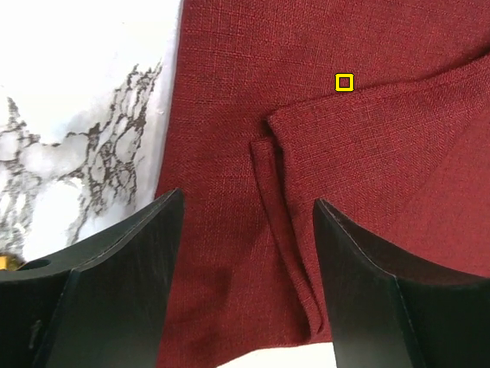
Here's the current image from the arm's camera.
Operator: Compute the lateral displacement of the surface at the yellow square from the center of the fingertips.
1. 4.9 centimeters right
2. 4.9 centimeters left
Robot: 1.
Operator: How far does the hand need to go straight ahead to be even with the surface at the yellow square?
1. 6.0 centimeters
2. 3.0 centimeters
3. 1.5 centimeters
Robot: 1.
